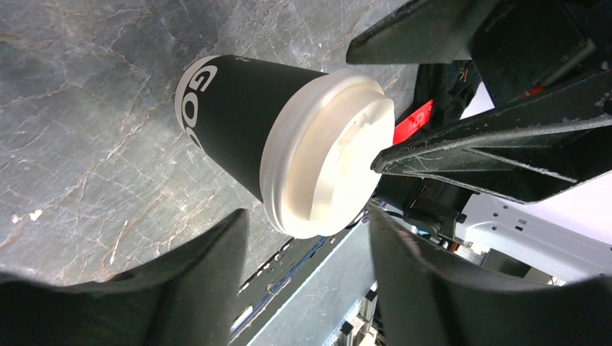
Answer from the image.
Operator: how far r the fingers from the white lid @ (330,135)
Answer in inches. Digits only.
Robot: 1.8
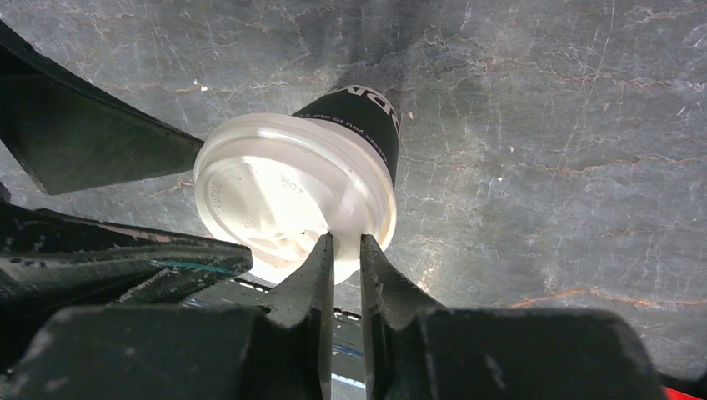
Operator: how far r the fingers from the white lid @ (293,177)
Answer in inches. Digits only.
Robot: 1.4
